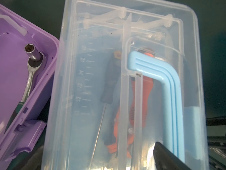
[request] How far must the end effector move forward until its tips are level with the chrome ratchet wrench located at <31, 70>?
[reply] Close to 123 mm.
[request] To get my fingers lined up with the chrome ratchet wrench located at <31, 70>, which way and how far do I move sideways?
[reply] Roughly 124 mm left for the chrome ratchet wrench located at <31, 70>.
